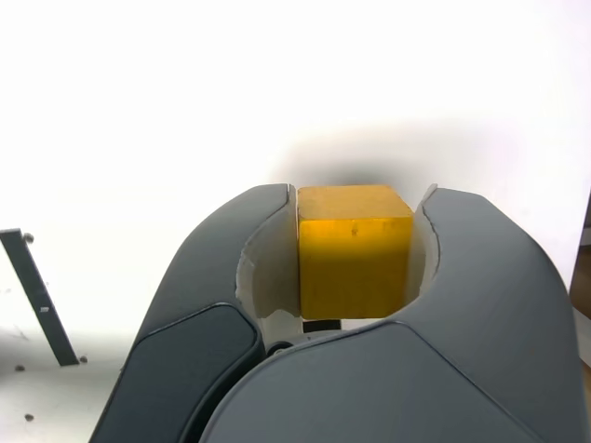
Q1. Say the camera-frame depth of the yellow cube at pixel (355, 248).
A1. Its depth is about 11.7 centimetres.

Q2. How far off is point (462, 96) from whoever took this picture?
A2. Around 28.6 centimetres.

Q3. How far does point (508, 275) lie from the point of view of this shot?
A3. The camera is 7.2 centimetres from point (508, 275).

